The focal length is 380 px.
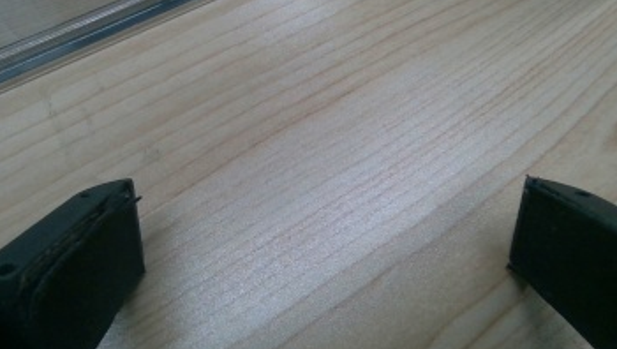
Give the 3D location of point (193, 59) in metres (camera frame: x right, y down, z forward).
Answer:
(-0.038, -0.038, 0.123)

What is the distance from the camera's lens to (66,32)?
0.123 metres

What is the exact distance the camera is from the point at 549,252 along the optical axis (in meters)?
0.080

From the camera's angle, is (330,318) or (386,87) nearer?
(330,318)

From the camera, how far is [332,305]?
9.2 centimetres

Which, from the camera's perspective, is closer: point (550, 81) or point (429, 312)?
point (429, 312)

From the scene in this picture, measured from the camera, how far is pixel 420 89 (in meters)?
0.121

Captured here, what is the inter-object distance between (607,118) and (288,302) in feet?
0.357

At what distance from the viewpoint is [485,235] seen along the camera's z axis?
101 millimetres

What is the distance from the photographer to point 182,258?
0.095 metres

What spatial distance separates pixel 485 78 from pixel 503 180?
0.036m

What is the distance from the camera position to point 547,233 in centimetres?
7.9

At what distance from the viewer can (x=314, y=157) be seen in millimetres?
109

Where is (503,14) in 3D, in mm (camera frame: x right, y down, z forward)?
(68, -56, 137)

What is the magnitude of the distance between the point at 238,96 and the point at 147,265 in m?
0.056

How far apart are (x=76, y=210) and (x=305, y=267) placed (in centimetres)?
5.3

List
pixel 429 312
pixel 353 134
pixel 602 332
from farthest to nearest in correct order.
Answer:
1. pixel 353 134
2. pixel 429 312
3. pixel 602 332

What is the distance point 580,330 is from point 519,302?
0.064ft

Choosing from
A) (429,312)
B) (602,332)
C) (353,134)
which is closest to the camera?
(602,332)

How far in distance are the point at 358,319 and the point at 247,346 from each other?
0.027 metres

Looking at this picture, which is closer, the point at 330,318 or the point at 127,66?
the point at 330,318

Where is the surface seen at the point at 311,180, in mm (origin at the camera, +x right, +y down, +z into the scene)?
(1, 2, 106)

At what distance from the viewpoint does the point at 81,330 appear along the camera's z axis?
0.208ft
